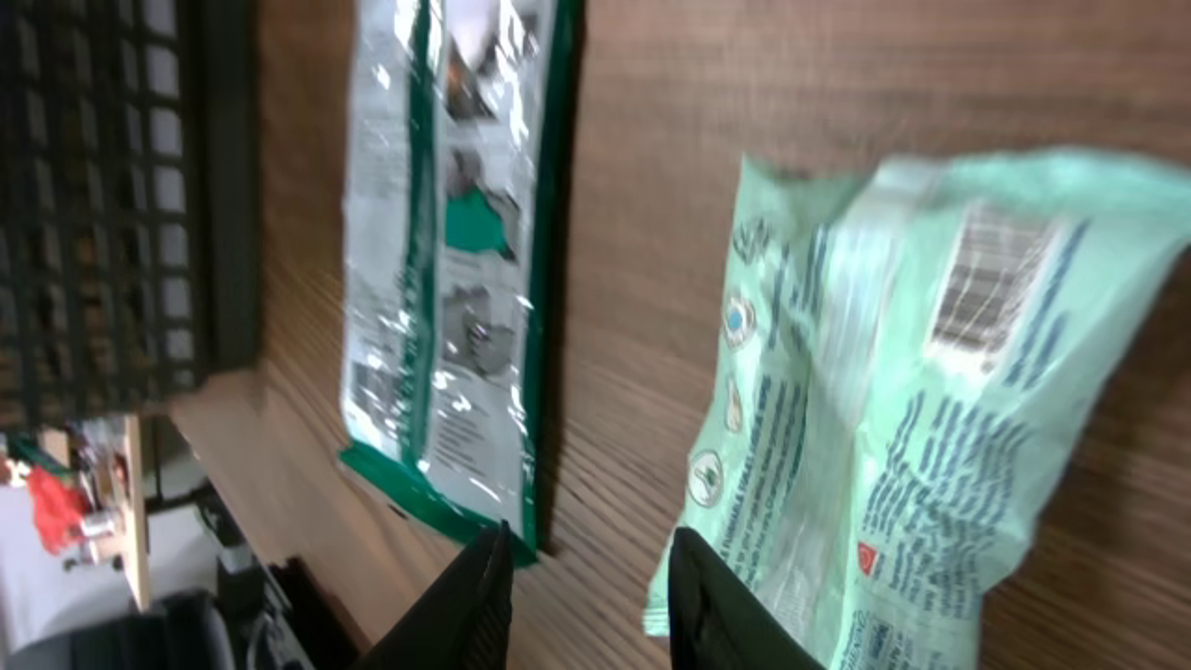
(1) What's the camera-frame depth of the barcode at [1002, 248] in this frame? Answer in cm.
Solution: 10
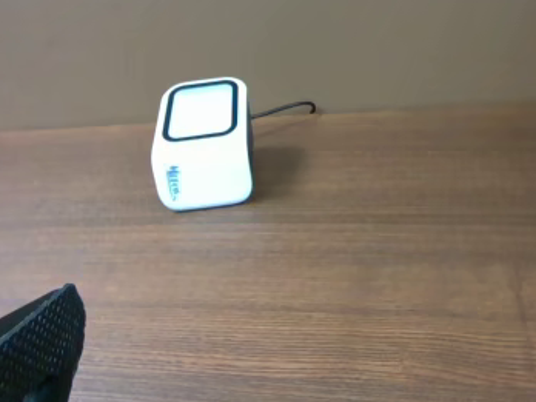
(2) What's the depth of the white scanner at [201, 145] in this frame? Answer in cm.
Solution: 45
